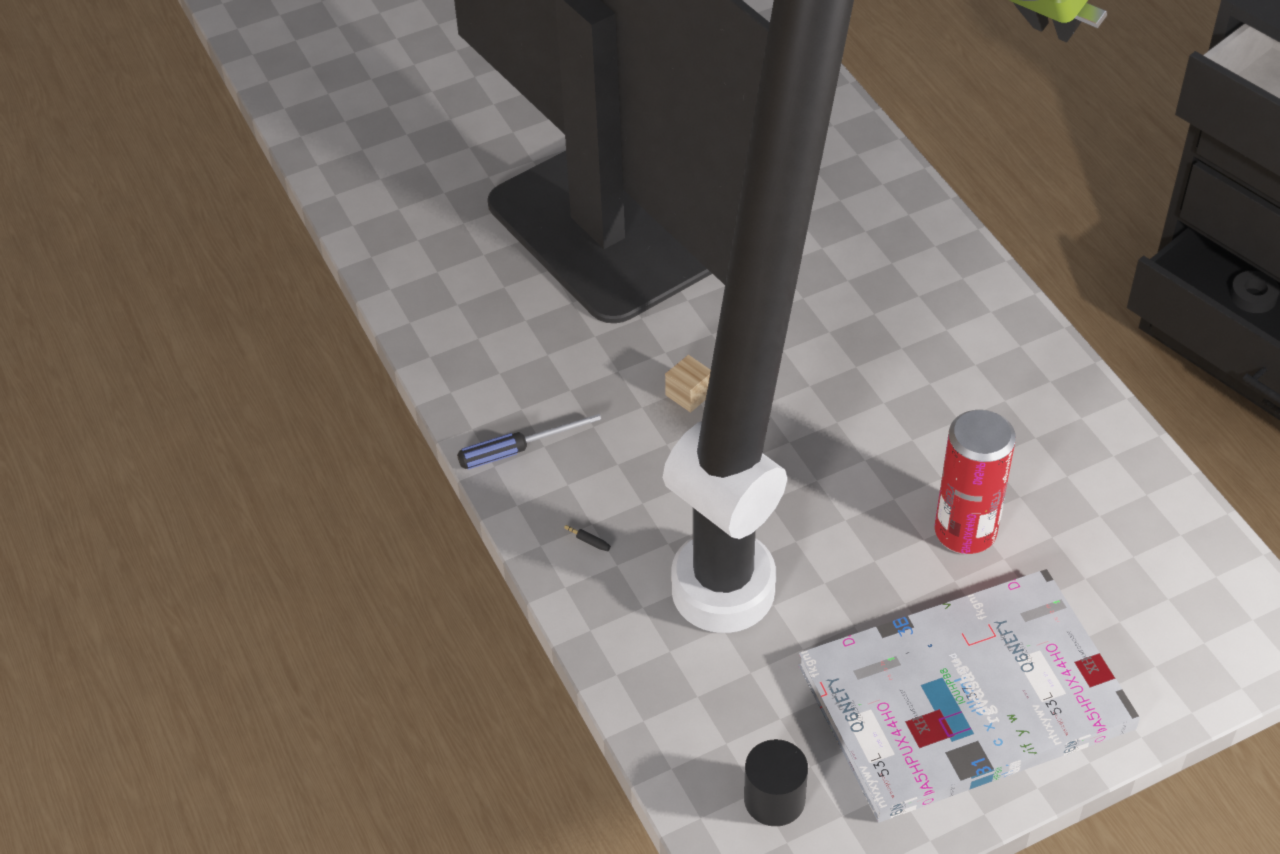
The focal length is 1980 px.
The range from the camera to the can near (974, 481) is 5 feet.
The block near (687, 383) sits 6 feet from the camera.
The actual distance between the block near (687, 383) and the can near (974, 481) is close to 1 foot.
Point (182, 92) and point (866, 251) sit about 6 feet from each other.
Of the pair point (432, 462) and point (866, 251), the one farther out is point (432, 462).
The real-world distance between point (432, 462) and point (777, 267) is approximately 5 feet.
The camera sees the screwdriver near (509, 445) at a depth of 6 feet.
The book near (965, 694) is at a depth of 5 feet.
